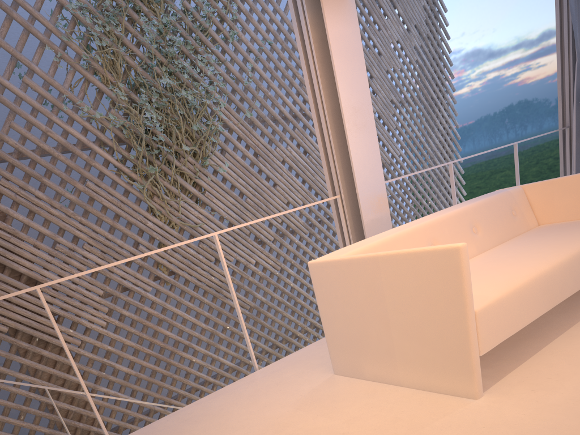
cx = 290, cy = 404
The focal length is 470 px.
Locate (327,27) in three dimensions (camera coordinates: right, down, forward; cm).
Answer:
(12, -123, 152)

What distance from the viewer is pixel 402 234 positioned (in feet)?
4.47

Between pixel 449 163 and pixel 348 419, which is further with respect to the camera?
pixel 449 163

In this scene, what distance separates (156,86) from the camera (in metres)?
2.73

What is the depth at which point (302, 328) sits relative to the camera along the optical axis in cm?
385

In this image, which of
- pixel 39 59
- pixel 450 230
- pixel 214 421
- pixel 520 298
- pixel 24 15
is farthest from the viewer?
pixel 24 15

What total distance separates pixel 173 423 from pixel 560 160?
9.31ft

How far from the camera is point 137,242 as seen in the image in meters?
2.82

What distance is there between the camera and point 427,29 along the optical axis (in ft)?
14.3

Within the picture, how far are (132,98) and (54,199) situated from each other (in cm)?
76

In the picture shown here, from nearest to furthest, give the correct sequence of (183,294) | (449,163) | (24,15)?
(449,163)
(183,294)
(24,15)

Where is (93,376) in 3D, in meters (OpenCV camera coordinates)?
(-1.74, -0.25, 4.13)

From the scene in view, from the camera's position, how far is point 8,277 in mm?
2343

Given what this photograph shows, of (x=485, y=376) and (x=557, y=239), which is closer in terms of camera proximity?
(x=485, y=376)

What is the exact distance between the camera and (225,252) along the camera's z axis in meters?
3.19

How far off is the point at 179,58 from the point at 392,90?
2.18 meters

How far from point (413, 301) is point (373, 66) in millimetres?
3886

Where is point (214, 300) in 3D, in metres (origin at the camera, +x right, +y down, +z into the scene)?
(-0.53, -0.73, 3.24)

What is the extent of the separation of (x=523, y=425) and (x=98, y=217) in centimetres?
252

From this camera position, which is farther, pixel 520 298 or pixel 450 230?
pixel 450 230

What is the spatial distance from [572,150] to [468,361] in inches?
95.2

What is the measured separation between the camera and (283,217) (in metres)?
3.48

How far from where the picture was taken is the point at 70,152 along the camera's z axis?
2595 mm
